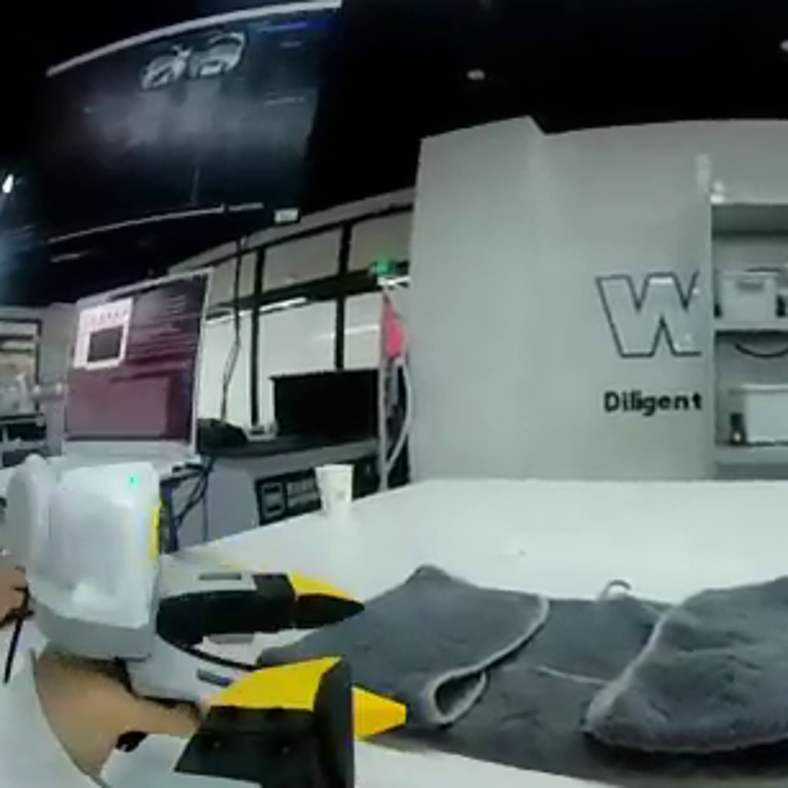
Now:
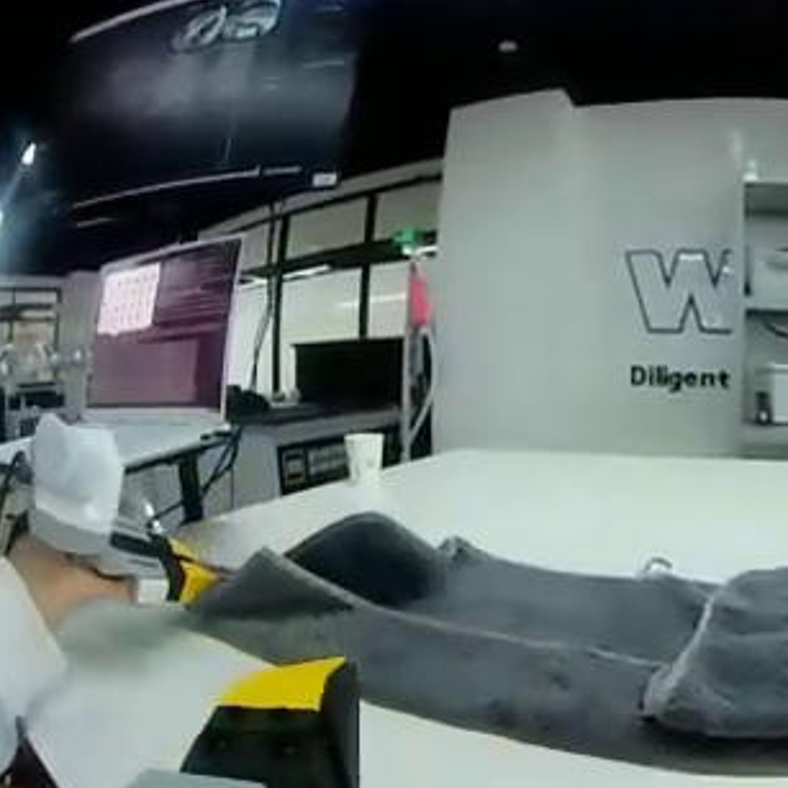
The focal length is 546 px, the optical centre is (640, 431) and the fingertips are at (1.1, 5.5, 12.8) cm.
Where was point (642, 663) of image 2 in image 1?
[588, 681]
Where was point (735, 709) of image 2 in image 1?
[671, 724]
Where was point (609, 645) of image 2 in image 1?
[560, 664]
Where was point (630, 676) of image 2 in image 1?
[575, 693]
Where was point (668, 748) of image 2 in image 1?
[609, 763]
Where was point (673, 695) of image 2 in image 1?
[610, 712]
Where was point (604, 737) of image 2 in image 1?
[551, 754]
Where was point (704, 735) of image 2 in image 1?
[641, 750]
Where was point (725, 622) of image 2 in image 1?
[672, 640]
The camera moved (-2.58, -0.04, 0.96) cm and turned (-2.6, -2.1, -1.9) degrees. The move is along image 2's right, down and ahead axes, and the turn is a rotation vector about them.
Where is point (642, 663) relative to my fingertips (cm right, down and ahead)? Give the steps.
In image 1: (588, 681)
Lens distortion: too large to triangulate
Depth by eye ≈ 32.3 cm
Right of the camera ≈ 0.1 cm
Down from the camera ≈ 14.7 cm
Offset = (right, down, depth) − fingertips = (0.1, 14.7, 32.3) − (1.1, 5.5, 12.8) = (-1.0, 9.2, 19.5) cm
If I closed now, would that point be between the fingertips? no
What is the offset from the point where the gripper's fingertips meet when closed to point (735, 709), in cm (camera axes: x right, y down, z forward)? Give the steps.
In image 1: (671, 724)
Lens distortion: too large to triangulate
Depth by eye ≈ 24.1 cm
Right of the camera ≈ 4.7 cm
Down from the camera ≈ 13.7 cm
Offset = (right, down, depth) − fingertips = (4.7, 13.7, 24.1) − (1.1, 5.5, 12.8) = (3.6, 8.2, 11.3) cm
If I closed now, would that point be between the fingertips? no
